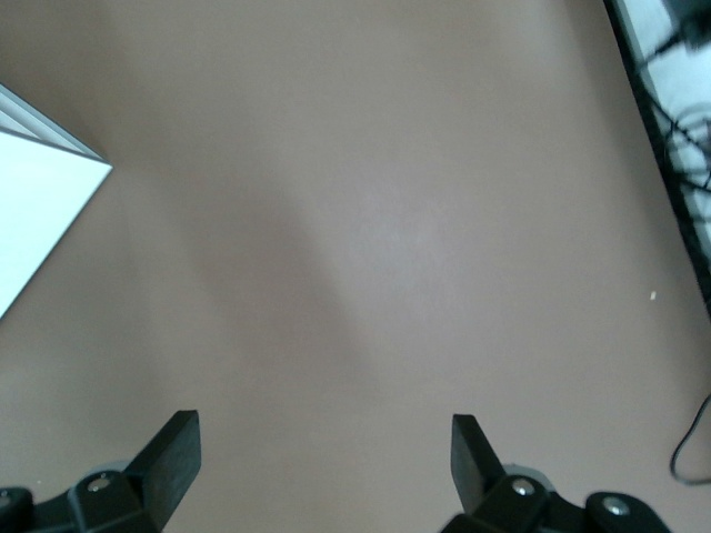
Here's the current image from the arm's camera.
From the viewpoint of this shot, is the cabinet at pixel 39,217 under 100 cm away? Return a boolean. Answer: True
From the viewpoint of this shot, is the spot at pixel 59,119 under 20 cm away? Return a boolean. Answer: False
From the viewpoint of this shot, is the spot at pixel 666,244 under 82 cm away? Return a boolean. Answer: True
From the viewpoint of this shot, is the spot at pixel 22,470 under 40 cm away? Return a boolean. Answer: False
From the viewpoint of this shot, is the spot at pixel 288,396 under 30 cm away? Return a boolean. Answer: False
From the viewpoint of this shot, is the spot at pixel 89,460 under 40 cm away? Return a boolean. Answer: False
